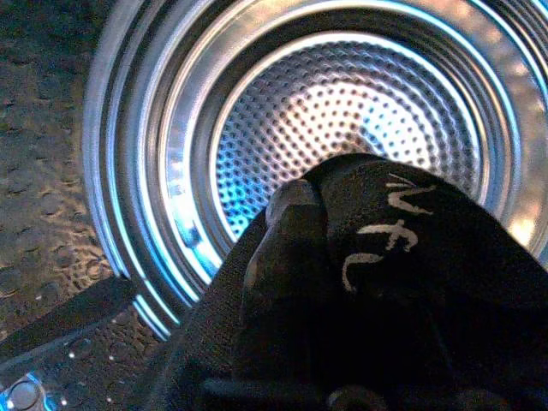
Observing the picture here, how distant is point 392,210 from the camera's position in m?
0.07

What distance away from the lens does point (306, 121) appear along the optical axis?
425mm

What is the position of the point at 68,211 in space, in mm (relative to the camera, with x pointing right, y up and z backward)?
(-252, -13, -423)

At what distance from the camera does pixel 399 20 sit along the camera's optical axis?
0.35 m

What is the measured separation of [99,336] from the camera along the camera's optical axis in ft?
1.28

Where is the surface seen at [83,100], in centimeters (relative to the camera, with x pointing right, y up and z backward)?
(-21.7, 11.4, -39.3)

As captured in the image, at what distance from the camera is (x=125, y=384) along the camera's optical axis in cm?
38.6

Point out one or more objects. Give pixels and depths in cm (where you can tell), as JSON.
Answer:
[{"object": "black garment", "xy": [376, 283]}, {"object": "perforated steel drum", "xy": [342, 110], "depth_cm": 41.2}]

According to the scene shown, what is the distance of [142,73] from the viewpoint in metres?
0.38

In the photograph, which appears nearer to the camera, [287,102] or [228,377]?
[228,377]

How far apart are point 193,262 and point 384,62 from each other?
33.0 centimetres

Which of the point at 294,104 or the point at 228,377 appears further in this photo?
the point at 294,104

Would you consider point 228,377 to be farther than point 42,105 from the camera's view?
No

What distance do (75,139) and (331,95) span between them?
31.6cm

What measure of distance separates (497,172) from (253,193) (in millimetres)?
285

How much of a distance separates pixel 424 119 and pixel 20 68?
17.46 inches

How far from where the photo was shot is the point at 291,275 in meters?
0.06

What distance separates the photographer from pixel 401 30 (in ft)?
1.17
